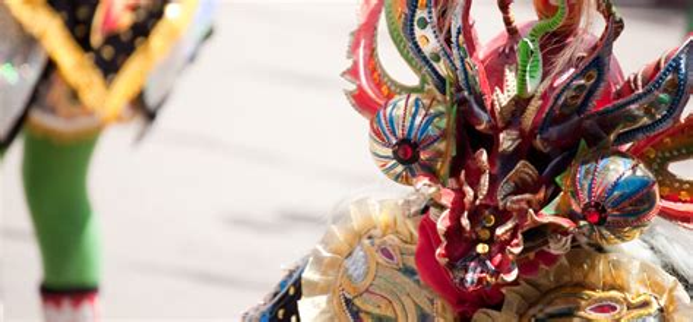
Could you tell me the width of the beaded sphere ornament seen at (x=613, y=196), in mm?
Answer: ~116 mm
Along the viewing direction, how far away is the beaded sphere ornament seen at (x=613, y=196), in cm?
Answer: ~298.2 cm
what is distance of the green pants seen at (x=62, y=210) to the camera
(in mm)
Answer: ~4903 mm
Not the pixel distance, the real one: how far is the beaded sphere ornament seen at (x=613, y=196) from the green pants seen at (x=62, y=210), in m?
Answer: ~2.157 m
